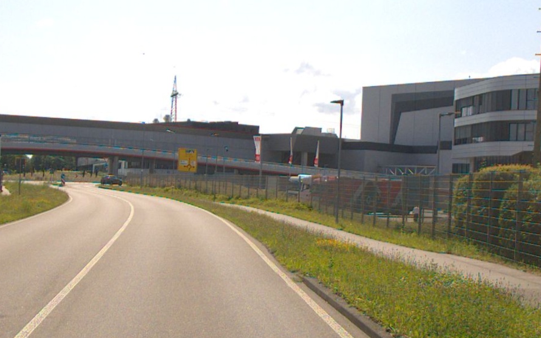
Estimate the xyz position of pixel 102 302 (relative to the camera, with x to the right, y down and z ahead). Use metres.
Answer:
(-2.08, 1.58, 12.02)

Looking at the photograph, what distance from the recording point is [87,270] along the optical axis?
1602 cm

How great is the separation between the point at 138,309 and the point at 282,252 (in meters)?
8.46

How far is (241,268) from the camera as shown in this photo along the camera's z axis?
1728 cm

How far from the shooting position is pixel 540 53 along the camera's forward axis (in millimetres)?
30240

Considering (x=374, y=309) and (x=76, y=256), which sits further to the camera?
(x=76, y=256)

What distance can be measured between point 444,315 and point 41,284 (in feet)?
21.2

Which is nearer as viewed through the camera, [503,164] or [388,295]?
[388,295]

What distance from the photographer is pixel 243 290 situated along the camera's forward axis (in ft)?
45.3

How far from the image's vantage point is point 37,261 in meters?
17.6

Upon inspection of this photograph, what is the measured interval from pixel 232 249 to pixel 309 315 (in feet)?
33.8

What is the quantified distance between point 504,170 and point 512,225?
15.0 ft

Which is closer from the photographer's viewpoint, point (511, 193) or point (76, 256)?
point (76, 256)

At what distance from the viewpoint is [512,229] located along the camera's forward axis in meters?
21.6

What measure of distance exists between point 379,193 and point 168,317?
3000 centimetres

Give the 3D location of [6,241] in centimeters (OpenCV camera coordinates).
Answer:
(-626, 163, 2292)

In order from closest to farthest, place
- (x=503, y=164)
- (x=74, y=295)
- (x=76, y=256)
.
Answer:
1. (x=74, y=295)
2. (x=76, y=256)
3. (x=503, y=164)

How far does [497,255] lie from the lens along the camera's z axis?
2241cm

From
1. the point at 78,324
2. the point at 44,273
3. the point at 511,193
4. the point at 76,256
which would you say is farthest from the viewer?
the point at 511,193

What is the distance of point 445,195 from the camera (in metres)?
29.4

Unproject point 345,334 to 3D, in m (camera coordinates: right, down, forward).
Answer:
(0.76, 1.61, 10.01)

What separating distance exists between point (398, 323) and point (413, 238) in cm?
1939

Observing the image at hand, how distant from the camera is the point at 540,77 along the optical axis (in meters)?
30.0
